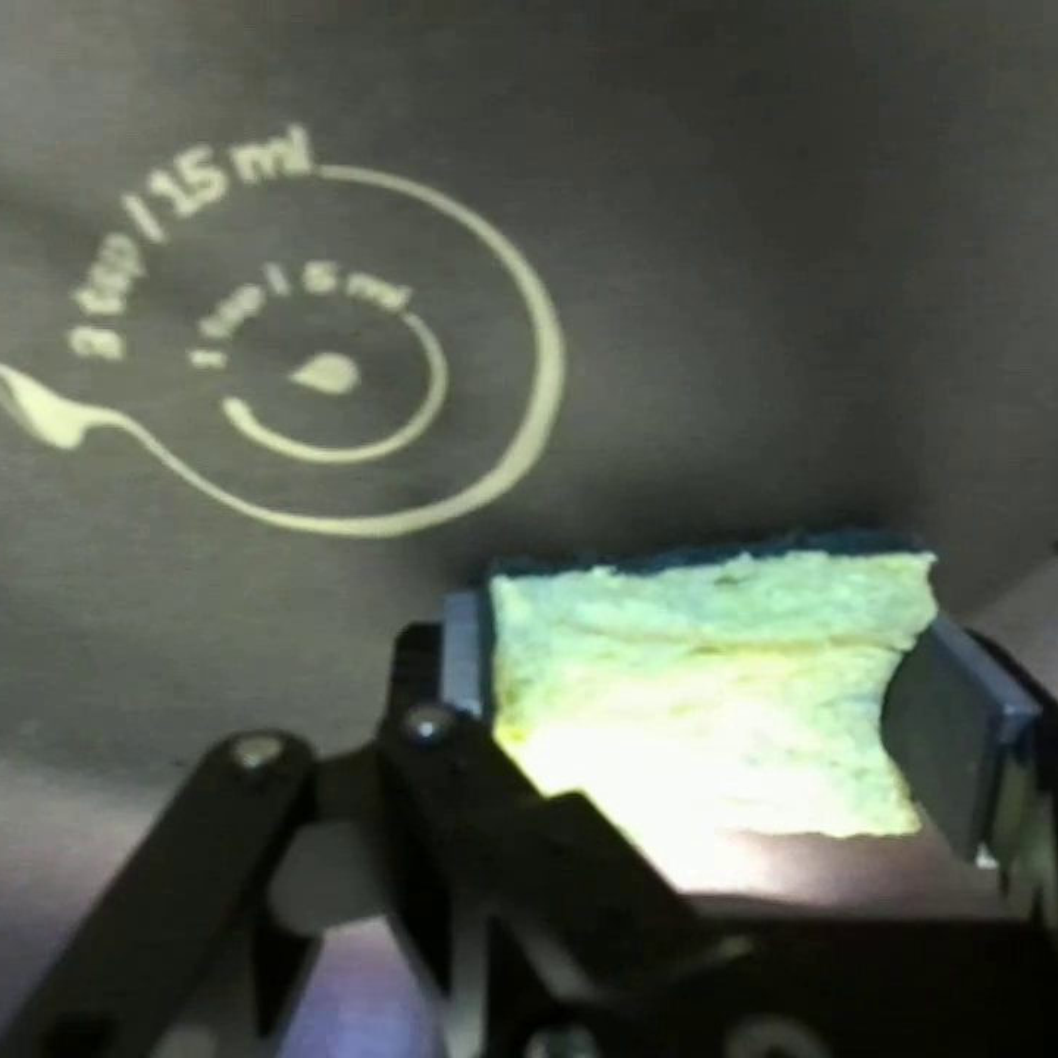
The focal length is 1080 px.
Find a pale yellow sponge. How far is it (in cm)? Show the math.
Pixel: (691, 678)
Endpoints: (709, 827), (713, 564)
Apparent span = √((713 - 709)² + (827 - 564)²) = 263 px
Physical span ≈ 4.0 cm
Depth = focal length × physical span / apparent span = 1080 × 4.0 / 263 = 16.4 cm
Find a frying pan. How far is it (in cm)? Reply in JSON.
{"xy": [945, 269], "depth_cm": 12.9}
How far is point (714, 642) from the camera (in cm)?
15.3
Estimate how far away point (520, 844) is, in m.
0.10
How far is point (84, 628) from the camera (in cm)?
17.3
